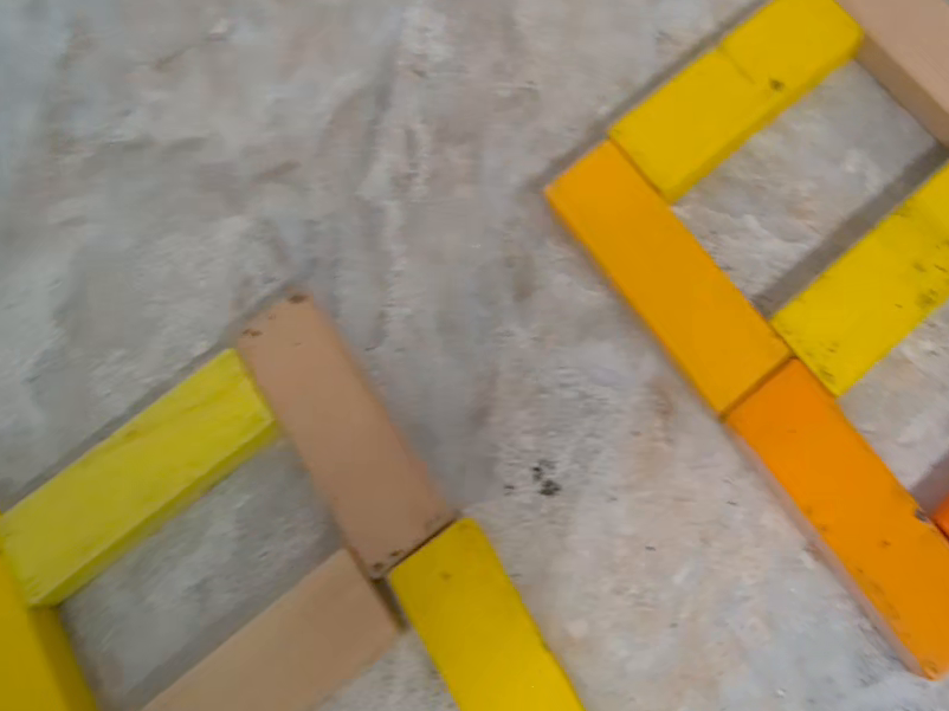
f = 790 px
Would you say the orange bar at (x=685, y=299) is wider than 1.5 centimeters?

yes

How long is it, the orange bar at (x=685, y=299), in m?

0.088

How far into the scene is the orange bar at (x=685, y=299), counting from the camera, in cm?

25.1

